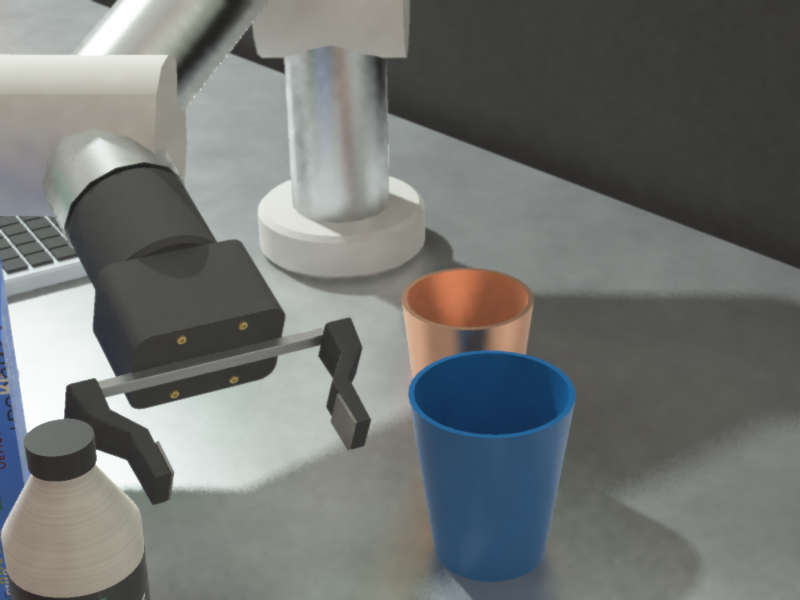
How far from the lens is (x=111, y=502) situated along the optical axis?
2.290 ft

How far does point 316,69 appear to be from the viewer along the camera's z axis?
110.6cm

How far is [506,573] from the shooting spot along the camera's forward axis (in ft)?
2.759

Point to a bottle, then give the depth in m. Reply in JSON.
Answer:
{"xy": [72, 524], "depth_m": 0.685}

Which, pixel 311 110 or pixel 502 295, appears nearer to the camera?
pixel 502 295

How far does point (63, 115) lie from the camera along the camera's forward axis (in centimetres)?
88.7

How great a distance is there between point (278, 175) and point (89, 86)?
43.8 centimetres

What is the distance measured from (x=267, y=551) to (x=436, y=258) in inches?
14.53

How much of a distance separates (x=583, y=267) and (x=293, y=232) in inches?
8.44

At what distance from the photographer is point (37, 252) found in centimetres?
116.7

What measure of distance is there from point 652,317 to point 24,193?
1.445ft

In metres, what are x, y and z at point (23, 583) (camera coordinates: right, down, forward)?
(-0.165, 0.124, 0.694)

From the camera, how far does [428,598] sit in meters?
0.832

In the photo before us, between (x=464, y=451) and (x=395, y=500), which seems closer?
(x=464, y=451)

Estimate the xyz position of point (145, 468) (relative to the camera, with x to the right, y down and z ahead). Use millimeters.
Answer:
(-122, 81, 759)

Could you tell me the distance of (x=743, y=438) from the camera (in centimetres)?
96.1

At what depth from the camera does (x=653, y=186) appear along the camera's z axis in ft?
4.154

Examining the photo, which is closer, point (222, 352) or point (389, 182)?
point (222, 352)
